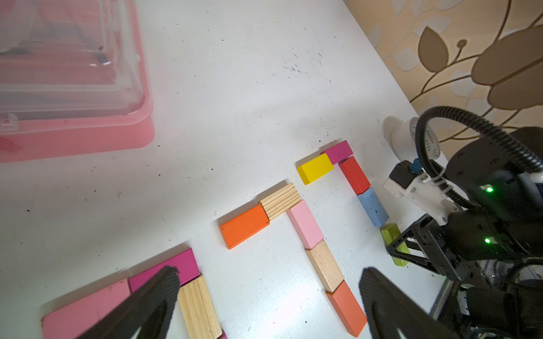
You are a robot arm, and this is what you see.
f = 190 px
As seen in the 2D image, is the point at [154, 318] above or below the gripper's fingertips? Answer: below
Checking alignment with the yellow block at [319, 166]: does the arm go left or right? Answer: right
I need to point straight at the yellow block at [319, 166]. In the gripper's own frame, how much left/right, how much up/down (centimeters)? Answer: right by 8.1 cm, down by 5.0 cm
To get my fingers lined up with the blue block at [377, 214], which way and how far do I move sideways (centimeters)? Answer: right by 18.9 cm
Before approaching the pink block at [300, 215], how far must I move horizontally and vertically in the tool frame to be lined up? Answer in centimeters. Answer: right by 4.3 cm, down by 9.1 cm
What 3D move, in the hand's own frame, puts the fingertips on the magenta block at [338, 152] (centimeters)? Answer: right by 12.2 cm, down by 4.0 cm, forward by 25.4 cm
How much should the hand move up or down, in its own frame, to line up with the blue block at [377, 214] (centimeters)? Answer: down by 13.0 cm
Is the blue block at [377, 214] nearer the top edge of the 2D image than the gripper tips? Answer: yes
